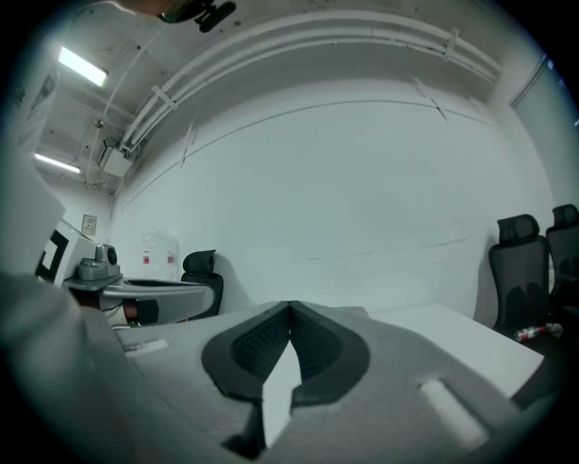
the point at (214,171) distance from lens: 976mm.
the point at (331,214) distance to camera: 711mm.
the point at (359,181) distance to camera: 691mm.
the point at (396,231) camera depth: 608mm.
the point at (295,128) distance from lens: 845mm.
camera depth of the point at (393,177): 641mm.
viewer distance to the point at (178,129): 1354mm.
